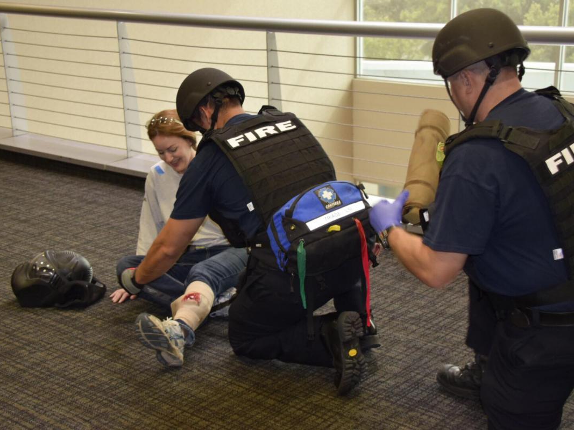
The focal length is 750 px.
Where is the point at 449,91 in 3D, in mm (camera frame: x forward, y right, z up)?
(2162, 464, 354)

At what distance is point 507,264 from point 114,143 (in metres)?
6.79

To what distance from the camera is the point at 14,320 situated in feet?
11.4

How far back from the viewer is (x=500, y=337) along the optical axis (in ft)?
7.44

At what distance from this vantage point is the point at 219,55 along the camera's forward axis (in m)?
9.41

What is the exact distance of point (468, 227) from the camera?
1991mm

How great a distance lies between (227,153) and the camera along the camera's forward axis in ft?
9.11

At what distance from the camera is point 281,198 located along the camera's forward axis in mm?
2789

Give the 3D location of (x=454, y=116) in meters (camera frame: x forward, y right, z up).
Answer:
(10.44, 2.31, 1.35)

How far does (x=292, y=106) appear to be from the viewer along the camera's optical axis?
11.2 m

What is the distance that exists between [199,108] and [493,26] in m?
1.29

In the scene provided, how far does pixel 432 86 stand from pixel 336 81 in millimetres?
1626

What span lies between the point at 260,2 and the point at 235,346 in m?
7.74

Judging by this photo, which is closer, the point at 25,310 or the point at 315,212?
the point at 315,212

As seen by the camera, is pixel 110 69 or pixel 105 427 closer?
pixel 105 427

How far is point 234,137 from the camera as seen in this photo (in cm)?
283

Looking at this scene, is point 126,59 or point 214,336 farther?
point 126,59

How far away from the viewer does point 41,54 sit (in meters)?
7.63

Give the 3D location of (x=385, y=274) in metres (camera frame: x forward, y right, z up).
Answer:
(3.82, 0.50, -0.30)

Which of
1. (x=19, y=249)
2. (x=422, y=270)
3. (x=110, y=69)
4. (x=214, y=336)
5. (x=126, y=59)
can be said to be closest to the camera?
(x=422, y=270)

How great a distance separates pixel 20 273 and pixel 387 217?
203cm

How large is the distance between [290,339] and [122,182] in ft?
9.44

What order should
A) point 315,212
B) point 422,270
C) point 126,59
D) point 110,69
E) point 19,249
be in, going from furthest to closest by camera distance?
point 110,69, point 126,59, point 19,249, point 315,212, point 422,270
